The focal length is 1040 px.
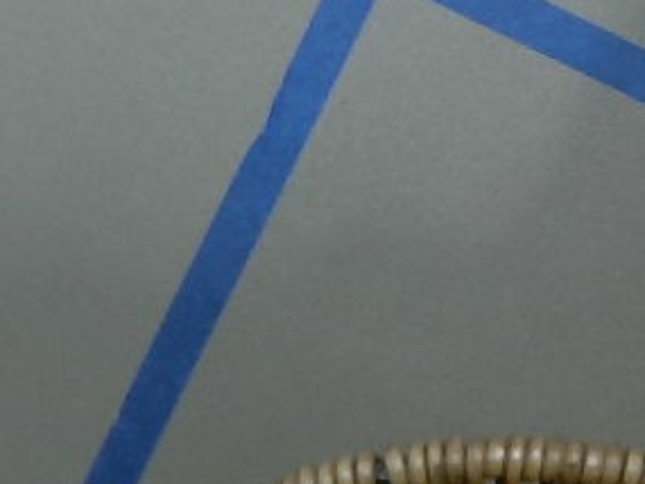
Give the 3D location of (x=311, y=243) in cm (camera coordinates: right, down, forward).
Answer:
(-0.2, 0.0, 21.3)

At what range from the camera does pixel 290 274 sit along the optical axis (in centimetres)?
21.4

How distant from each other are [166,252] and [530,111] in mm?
78

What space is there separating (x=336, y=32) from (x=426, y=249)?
0.047 meters

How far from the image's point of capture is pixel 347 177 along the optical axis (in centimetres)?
21.1

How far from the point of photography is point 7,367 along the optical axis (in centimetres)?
22.2

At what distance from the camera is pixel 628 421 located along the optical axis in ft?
0.681

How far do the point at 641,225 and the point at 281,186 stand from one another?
0.073m

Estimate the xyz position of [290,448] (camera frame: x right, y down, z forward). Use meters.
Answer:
(-0.006, 0.042, 0.217)

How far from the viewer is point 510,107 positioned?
20.5 centimetres

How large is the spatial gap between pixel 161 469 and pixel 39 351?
0.034m

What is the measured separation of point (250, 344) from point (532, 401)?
0.058 m

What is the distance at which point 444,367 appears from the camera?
8.32 inches

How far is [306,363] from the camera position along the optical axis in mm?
215

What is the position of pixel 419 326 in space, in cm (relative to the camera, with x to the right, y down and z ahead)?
(2.0, 1.7, 21.1)

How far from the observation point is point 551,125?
205 mm

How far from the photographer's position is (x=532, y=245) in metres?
0.207

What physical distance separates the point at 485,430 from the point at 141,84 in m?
0.098
